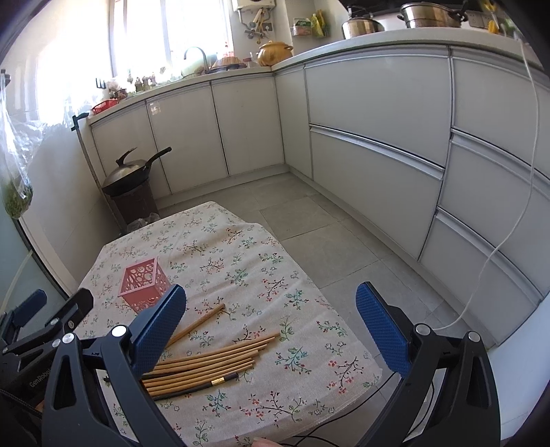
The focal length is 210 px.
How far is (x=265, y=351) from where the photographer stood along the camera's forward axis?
0.927ft

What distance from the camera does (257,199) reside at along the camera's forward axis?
126.1cm

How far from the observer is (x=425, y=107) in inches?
14.65

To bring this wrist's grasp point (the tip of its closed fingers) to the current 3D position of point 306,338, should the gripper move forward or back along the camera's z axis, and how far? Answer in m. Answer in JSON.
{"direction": "forward", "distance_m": 0.161}

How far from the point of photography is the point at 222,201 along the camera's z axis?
1299mm

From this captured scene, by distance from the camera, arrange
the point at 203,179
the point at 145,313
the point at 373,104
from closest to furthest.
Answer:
the point at 145,313, the point at 373,104, the point at 203,179

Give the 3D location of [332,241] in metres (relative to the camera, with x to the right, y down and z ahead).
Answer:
(0.258, 0.059, 0.868)

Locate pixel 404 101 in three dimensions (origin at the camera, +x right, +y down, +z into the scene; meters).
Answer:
(0.370, -0.350, 0.426)

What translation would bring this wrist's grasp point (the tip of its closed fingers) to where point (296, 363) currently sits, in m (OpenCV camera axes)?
(0.034, 0.159, 0.128)

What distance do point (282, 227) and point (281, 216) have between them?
0.087 metres

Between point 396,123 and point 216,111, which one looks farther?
point 216,111

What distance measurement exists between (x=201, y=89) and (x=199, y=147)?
0.373 metres

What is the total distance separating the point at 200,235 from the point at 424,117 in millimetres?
677

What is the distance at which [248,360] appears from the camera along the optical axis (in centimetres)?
27.0

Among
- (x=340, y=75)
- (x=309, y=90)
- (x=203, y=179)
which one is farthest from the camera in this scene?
(x=203, y=179)

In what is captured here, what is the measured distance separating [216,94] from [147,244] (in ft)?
3.259

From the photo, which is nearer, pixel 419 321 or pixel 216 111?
pixel 419 321

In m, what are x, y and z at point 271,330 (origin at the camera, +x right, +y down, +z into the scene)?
(-0.001, 0.165, 0.312)

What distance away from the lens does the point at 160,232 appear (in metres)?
0.578

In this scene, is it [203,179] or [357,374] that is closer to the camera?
[357,374]

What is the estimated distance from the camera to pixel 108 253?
52.5 centimetres

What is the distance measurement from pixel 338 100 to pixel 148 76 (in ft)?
5.242

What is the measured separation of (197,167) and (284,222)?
695 millimetres

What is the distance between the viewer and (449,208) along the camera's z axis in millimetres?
414

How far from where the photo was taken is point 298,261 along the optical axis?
0.803m

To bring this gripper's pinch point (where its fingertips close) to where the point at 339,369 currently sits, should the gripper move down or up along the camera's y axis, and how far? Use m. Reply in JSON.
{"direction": "down", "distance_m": 0.163}

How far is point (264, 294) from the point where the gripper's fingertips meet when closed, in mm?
258
